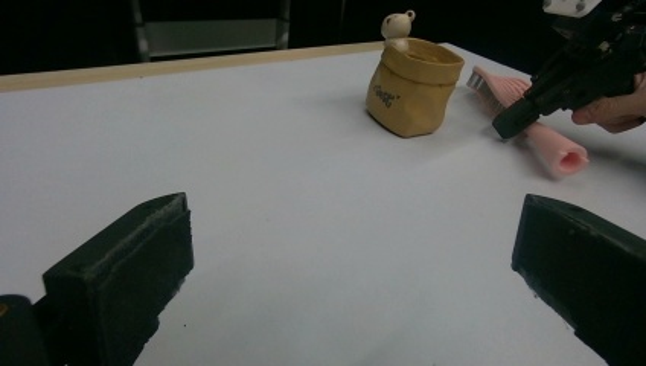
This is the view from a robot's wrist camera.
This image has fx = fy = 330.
Along the camera's viewing axis, the tan bag @ (413, 87) is 30.4 centimeters out.
The camera depth at the spot at (86, 80) is 34.4 centimeters.
The tan bag @ (413, 87) and the spot at (559, 276) are 25.6 centimeters apart.
The distance separating the spot at (8, 121) and the spot at (500, 215) is roughly 40.2 centimeters.
The vector from the spot at (32, 194) to the spot at (86, 80) has a length of 18.8 centimeters.
Between the spot at (270, 66) and the spot at (121, 109), the distance is 19.4 centimeters.
